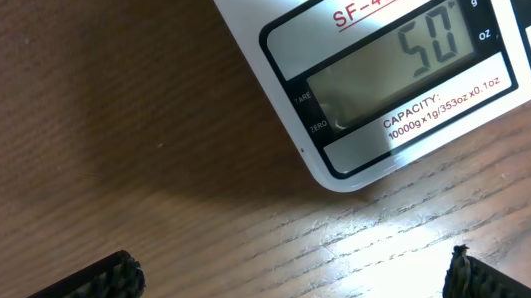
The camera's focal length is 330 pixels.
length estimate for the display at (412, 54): 51 mm.
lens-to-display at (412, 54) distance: 102 mm.
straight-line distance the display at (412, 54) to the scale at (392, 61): 7 mm.
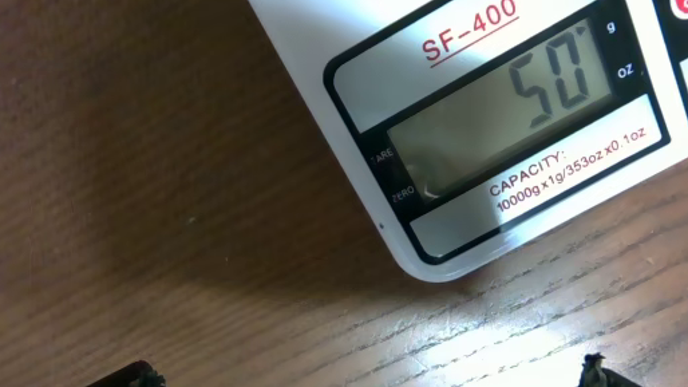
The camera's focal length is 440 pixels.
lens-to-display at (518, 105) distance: 102 mm.
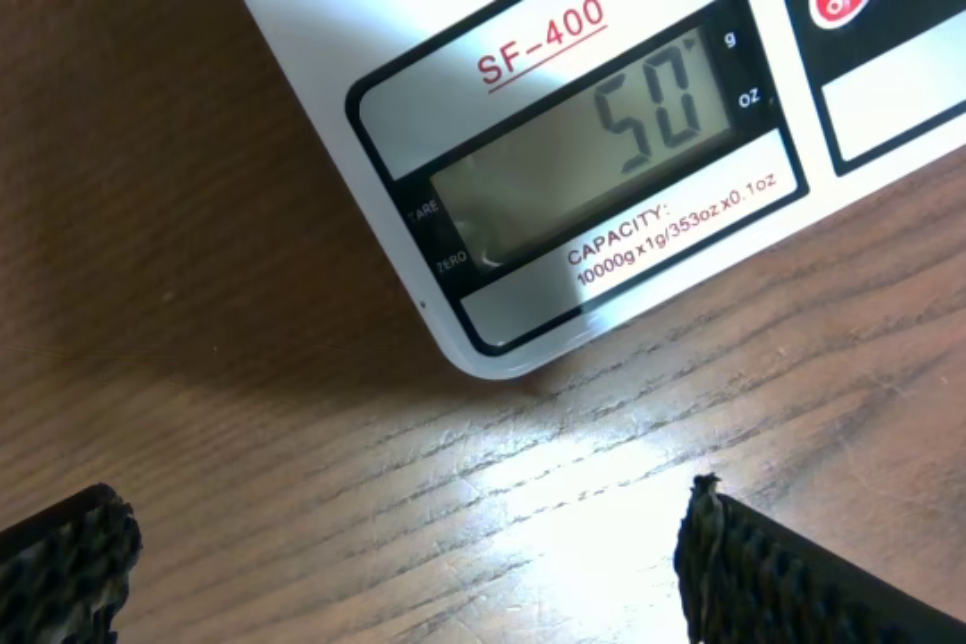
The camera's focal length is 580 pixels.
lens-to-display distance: 102 mm.
